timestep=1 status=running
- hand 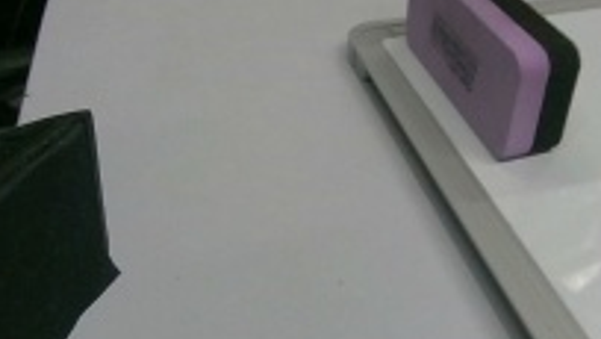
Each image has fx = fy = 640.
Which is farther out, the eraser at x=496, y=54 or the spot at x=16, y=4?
The spot at x=16, y=4
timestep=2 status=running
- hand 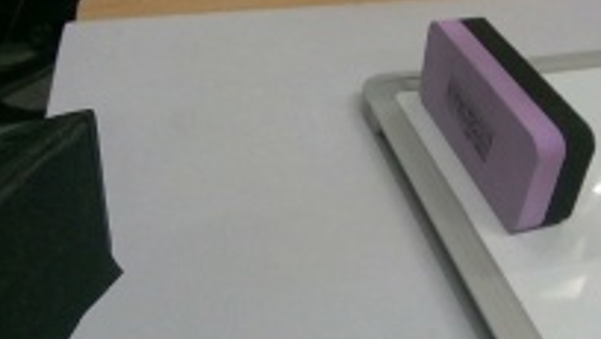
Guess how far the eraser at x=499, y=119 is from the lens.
Roughly 0.263 m
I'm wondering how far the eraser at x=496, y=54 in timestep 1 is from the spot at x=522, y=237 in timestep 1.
Roughly 0.072 m
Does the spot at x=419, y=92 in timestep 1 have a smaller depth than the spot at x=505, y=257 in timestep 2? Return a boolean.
False
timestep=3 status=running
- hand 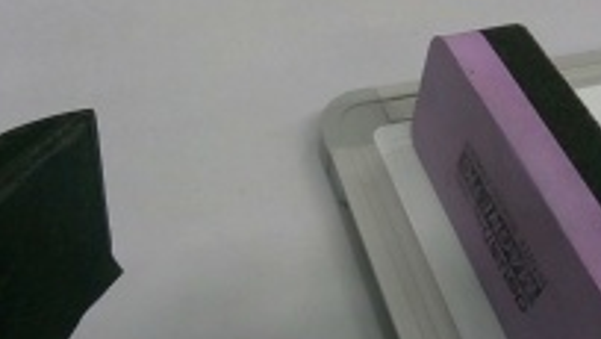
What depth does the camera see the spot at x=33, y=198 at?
Roughly 0.076 m
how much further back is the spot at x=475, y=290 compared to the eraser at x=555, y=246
Roughly 0.042 m
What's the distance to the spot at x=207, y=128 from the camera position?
Roughly 0.237 m
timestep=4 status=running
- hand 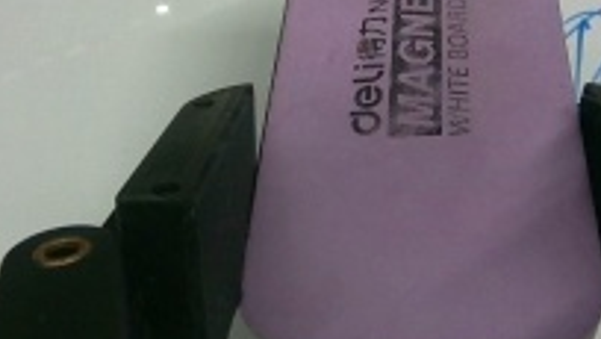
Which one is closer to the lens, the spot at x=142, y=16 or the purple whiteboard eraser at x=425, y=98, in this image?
The purple whiteboard eraser at x=425, y=98
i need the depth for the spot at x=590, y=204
Roughly 0.085 m
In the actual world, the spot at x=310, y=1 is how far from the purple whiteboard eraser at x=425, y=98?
Roughly 0.031 m
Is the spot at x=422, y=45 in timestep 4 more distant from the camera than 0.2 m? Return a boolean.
False
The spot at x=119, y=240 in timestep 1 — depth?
Roughly 0.253 m
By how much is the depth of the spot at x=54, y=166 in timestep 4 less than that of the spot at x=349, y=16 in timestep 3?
0.111 m
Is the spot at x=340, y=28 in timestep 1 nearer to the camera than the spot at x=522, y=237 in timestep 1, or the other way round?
The spot at x=522, y=237 in timestep 1
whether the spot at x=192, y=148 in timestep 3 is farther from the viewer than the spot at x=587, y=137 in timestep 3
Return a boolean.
True
